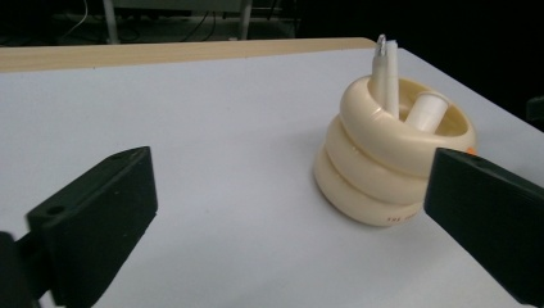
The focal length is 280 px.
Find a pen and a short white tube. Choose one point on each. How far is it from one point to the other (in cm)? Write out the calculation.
Pen: pixel (384, 73), depth ≈ 22.0 cm
Short white tube: pixel (427, 111), depth ≈ 21.7 cm
Gap across the image ≈ 4.5 cm
Depth gap = 22.0 − 21.7 = 0.3 cm
Total distance = √(gap across the image² + depth gap²) = √(4.5² + 0.3²) = 4.5 cm
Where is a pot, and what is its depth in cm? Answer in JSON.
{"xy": [390, 159], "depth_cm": 18.9}
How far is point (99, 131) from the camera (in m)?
0.252
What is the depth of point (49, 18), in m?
1.362
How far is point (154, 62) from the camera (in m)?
0.389
